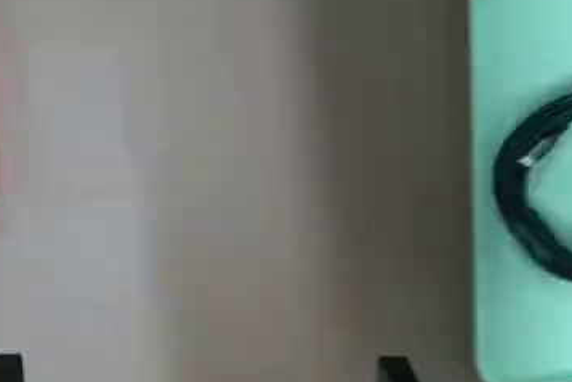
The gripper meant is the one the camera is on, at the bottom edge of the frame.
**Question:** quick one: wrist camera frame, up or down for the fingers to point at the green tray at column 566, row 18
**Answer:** up

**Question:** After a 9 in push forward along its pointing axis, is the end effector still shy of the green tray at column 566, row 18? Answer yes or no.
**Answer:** yes

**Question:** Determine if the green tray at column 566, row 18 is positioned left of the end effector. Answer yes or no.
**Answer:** no

